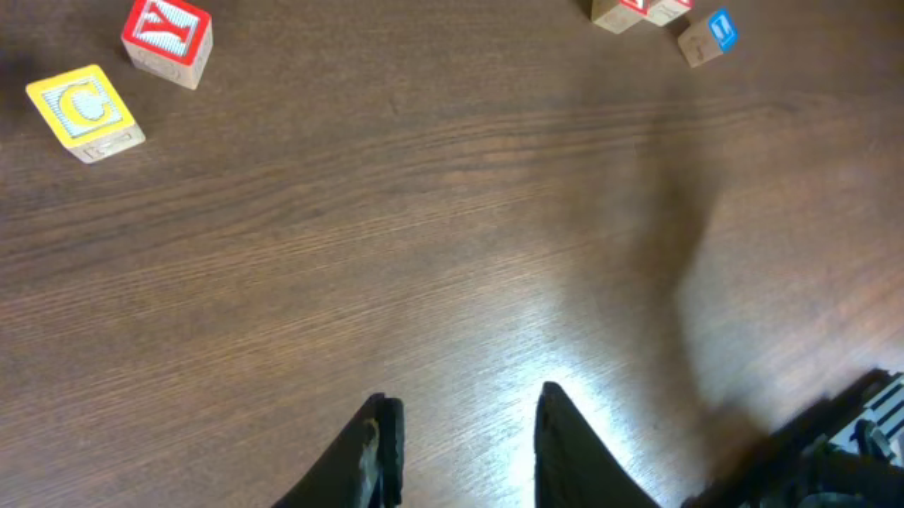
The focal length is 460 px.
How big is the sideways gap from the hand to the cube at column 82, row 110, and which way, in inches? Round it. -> From here, 6 in left.
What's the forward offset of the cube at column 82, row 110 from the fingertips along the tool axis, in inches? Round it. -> About 5 in along the axis.
